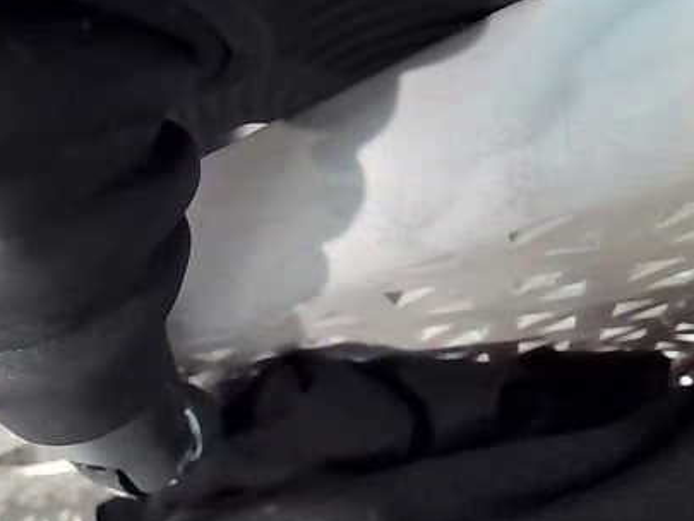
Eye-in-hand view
The distance from the camera to pixel (669,473) is 4.4 inches.
The image puts pixel (537,465) at a depth of 4.5 inches.
Seen from the camera, pixel (676,389) lies at a depth of 5.4 inches.
Taking depth into account, pixel (269,41) and pixel (676,389) are 5.2 inches apart.
The image puts pixel (576,240) at a depth of 3.4 inches.
The distance between the lens and pixel (412,192) is 3.1 inches.
Between pixel (269,41) and pixel (240,305), the one lying at greater depth is pixel (240,305).
